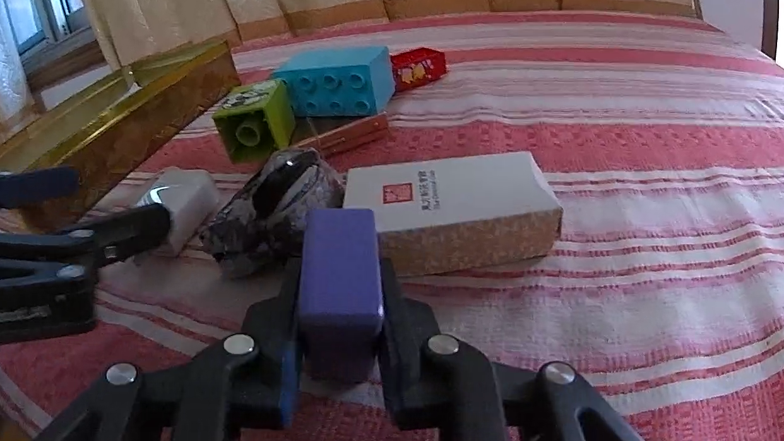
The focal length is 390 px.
Operator: To bring the camera into contact with one of the turquoise toothed plastic block at <329, 81> or the purple block at <339, 275>, which needs less travel?
(1) the purple block
(2) the turquoise toothed plastic block
Robot: (1) the purple block
Operator: Sweeping your gaze up the frame from its lower edge, which would you notice first, the red pack or the purple block at <339, 275>?
(1) the purple block
(2) the red pack
Robot: (1) the purple block
